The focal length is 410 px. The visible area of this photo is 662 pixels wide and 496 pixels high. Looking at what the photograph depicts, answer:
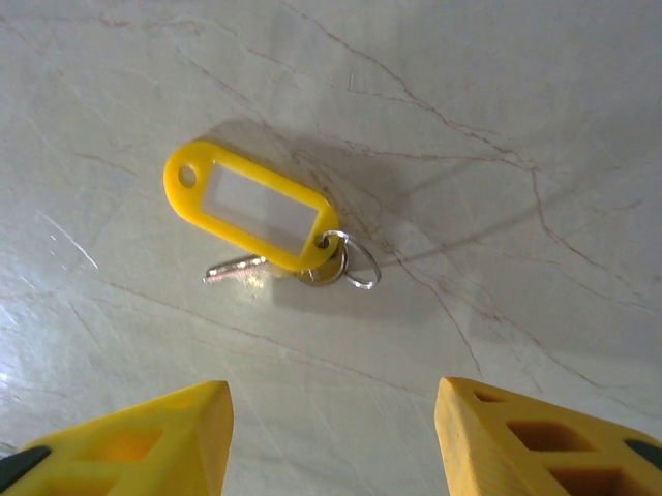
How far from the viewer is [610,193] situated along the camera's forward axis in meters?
0.090

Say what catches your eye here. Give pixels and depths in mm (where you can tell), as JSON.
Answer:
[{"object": "silvery key", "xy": [236, 271], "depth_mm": 115}, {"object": "yellow tag", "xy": [251, 209], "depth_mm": 107}, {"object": "small wire ring", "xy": [359, 265]}]

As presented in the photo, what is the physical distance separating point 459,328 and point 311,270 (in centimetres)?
4.3

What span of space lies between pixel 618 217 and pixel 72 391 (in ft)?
0.579

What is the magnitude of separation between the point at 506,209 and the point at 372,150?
0.113 feet

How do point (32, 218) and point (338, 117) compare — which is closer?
point (338, 117)

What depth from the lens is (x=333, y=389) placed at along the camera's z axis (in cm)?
12.3

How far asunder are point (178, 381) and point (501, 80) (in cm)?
12.7

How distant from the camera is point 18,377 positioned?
0.148 metres

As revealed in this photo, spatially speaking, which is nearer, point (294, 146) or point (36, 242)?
point (294, 146)

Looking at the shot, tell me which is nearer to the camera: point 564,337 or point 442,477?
point 564,337

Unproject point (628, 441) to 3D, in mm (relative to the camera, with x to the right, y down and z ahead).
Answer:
(47, 30, 62)

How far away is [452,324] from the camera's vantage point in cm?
10.9

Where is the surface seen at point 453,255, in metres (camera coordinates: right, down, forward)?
(0.032, 0.002, 0.102)

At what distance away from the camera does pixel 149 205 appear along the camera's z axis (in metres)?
0.112

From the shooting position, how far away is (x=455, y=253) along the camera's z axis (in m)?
0.102

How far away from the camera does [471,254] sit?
10.1cm

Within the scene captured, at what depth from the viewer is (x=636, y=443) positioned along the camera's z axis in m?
0.062
